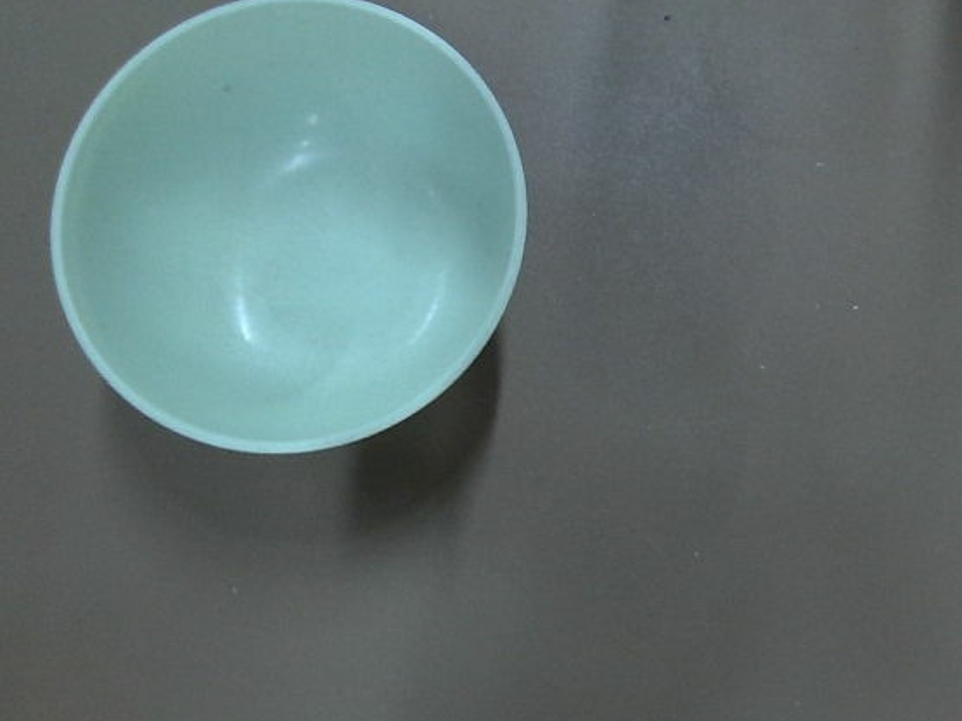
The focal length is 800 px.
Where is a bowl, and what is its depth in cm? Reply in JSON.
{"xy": [289, 218], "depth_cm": 27.8}
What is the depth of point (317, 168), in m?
0.280
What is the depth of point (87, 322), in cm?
22.4
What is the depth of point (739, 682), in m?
0.260
